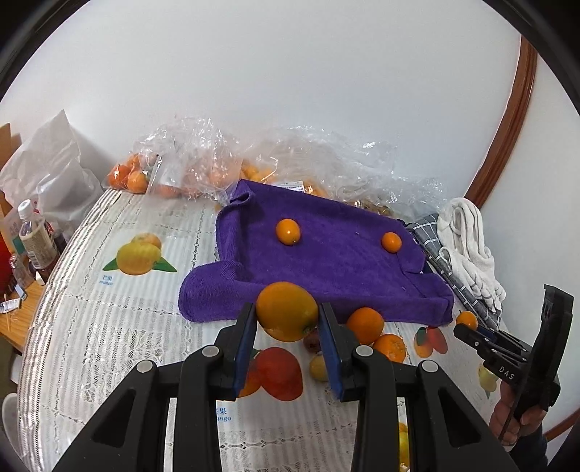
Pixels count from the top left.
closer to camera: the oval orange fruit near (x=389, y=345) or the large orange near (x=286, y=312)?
Depth-wise, of the oval orange fruit near (x=389, y=345) and the large orange near (x=286, y=312), the nearer is the large orange.
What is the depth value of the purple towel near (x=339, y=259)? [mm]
Relative to the camera, the purple towel near (x=339, y=259) sits at a depth of 313 millimeters.
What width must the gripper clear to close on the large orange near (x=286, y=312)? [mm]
Measured across, the large orange near (x=286, y=312) comes to 33 millimeters.
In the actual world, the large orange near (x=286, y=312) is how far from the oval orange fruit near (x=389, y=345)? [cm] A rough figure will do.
The large orange near (x=286, y=312) and the oval orange fruit near (x=389, y=345) are 15 centimeters apart.
